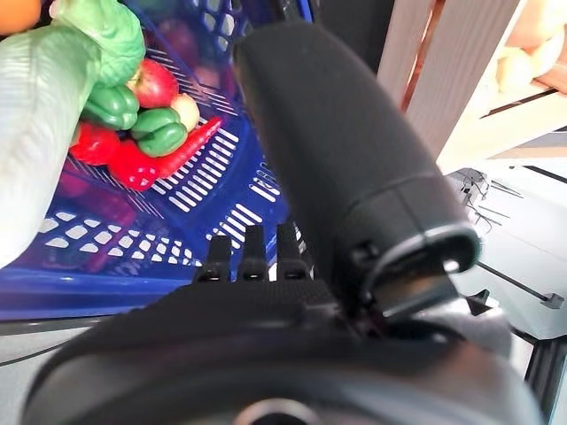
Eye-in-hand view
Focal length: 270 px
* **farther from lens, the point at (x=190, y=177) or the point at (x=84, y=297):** the point at (x=190, y=177)
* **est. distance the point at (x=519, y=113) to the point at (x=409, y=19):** 0.176m
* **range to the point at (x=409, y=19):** 0.248m
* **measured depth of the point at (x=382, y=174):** 0.049m
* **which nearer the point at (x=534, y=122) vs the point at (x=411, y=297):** the point at (x=411, y=297)
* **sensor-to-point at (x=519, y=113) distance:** 0.304m
